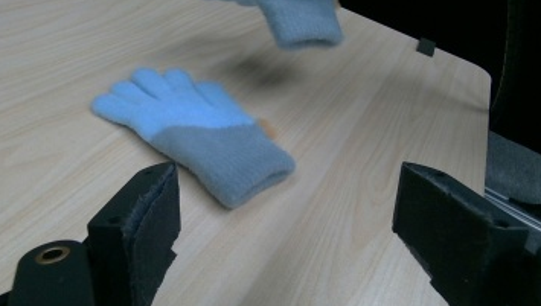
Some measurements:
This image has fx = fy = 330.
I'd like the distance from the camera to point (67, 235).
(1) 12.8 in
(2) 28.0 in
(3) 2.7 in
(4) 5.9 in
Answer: 4
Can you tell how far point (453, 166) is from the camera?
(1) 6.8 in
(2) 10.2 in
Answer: 2
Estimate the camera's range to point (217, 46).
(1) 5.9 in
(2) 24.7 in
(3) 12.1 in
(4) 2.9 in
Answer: 3
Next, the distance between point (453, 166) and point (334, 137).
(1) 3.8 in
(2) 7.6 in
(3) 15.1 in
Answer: 1
